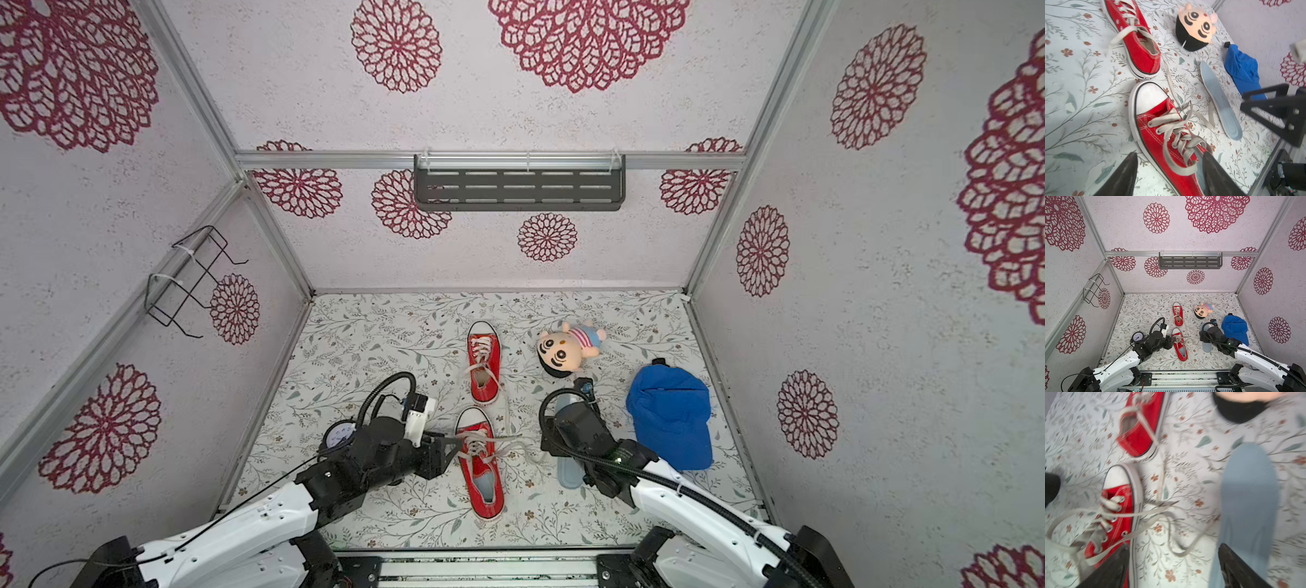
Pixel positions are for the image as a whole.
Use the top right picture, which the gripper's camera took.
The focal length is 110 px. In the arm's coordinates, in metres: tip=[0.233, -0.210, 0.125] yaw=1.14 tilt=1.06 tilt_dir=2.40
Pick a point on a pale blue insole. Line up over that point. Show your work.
Pale blue insole: pixel (1219, 100)
Where the gripper would land: (1138, 159)
Offset right in the picture ≈ 0.219 m
Offset up in the picture ≈ 0.143 m
Picture right, in the arm's axes = (cos(yaw), sin(yaw)) = (cos(1.14), sin(1.14)) = (0.418, 0.909)
Picture up, in the arm's axes = (-sin(yaw), cos(yaw)) = (-0.909, 0.418)
Move = offset right · picture right + offset up · picture up = 0.219 · (0.418, 0.909) + 0.143 · (-0.909, 0.418) = (-0.038, 0.259) m
Target = tip + move = (0.233, -0.210) + (-0.038, 0.259) = (0.195, 0.049) m
Distance to move = √((-0.038)² + 0.259²) = 0.262 m
Already lined up (within 0.02 m)? 0.262 ≥ 0.02, so no
